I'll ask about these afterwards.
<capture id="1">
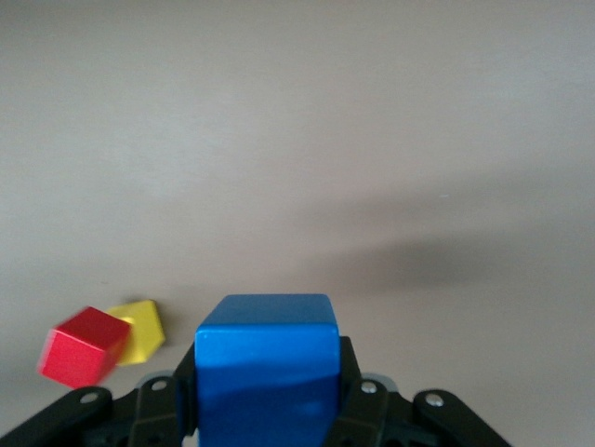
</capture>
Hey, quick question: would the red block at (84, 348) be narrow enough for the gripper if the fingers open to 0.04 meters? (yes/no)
no
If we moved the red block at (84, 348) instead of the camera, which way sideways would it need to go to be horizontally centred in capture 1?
right
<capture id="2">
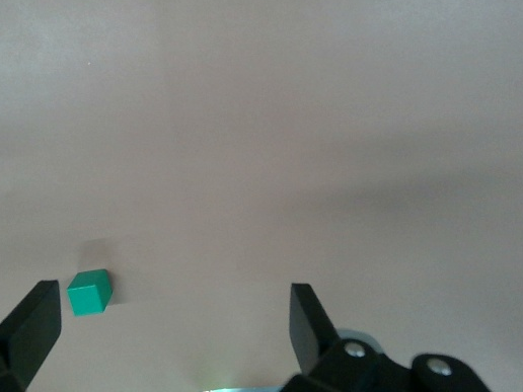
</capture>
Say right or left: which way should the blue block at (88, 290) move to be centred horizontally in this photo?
right
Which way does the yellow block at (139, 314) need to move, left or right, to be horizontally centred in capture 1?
right
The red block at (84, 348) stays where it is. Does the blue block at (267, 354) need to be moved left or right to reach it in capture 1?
left
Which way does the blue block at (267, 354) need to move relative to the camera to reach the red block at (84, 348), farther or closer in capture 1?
farther
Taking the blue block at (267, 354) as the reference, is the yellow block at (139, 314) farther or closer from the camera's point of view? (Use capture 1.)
farther
